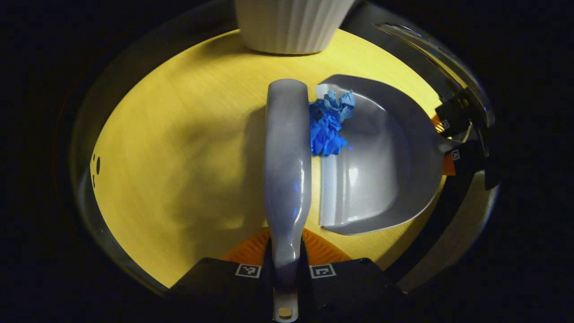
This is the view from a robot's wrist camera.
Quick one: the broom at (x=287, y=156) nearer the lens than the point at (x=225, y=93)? Yes.
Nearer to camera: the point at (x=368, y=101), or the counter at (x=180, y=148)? The counter at (x=180, y=148).
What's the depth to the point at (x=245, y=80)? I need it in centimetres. 14.6 centimetres.
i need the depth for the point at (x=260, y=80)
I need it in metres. 0.147 metres.
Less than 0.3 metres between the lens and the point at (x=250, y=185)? Yes.
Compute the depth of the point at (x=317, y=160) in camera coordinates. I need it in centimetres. 14.0 centimetres.
